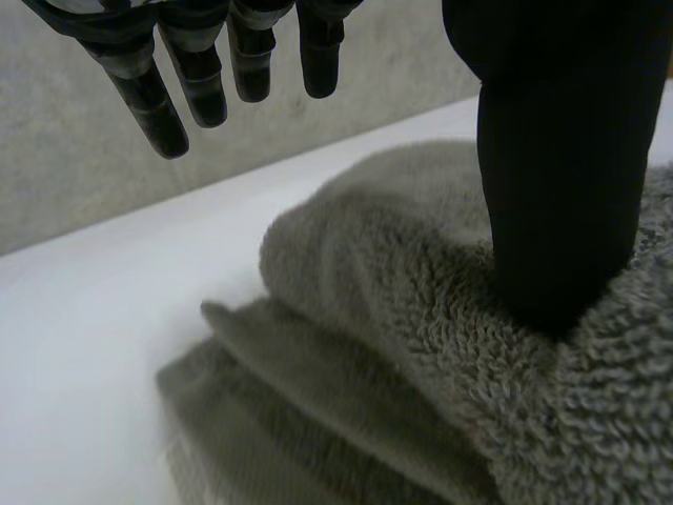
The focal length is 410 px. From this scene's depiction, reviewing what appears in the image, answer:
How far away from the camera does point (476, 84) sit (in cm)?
84.6

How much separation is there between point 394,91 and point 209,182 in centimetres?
37.3

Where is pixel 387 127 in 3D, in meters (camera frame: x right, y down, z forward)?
(0.090, -0.231, 0.742)

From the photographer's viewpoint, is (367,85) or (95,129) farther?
(367,85)

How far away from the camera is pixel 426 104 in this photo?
2.594ft

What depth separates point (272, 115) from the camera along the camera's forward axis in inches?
25.50

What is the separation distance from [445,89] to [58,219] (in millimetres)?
695

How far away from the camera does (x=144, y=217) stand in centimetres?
55.6

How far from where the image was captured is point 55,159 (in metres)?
0.52

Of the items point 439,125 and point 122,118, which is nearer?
point 122,118

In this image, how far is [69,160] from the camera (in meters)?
0.53

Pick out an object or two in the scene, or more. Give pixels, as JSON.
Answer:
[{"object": "towel", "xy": [379, 316]}]

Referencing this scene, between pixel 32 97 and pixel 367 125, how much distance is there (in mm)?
489

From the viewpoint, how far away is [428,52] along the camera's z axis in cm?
76.1

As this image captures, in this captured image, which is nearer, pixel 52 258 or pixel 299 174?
pixel 52 258

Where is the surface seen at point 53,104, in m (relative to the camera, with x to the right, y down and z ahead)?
(-0.352, -0.188, 0.507)

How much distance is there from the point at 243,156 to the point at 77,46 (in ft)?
0.80

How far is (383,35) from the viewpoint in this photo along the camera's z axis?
2.313 ft
